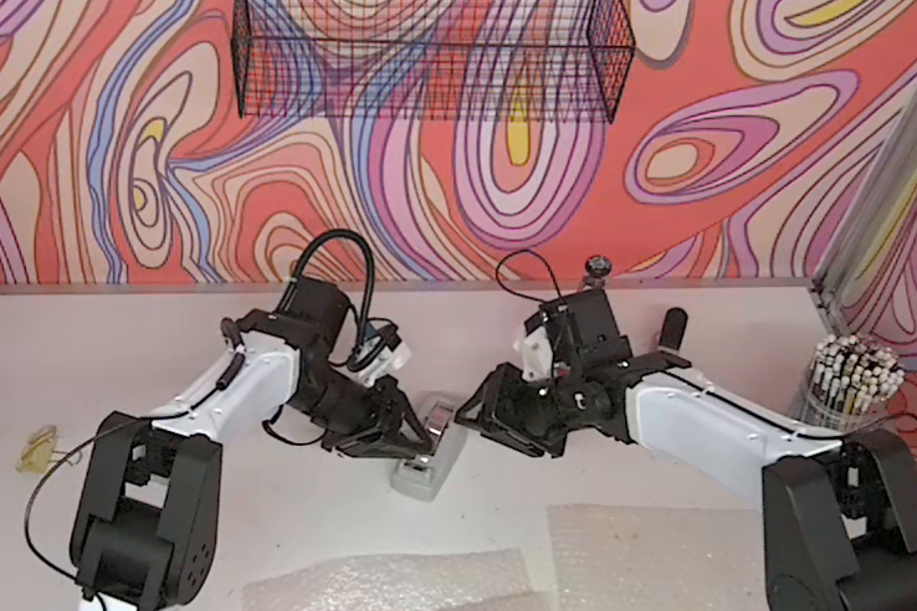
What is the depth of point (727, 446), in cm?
63.6
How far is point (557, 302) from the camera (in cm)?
83.2
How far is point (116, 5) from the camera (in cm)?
96.6
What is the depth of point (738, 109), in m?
1.073
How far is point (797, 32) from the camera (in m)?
0.999
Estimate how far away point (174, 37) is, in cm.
100.0
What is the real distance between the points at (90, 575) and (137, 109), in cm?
61.3
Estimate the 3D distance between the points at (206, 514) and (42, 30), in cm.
61.7
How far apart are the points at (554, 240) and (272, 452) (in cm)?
54.4
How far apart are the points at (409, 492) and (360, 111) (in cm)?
45.1
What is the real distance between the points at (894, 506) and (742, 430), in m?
0.104
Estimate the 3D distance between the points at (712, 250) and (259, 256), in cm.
61.5
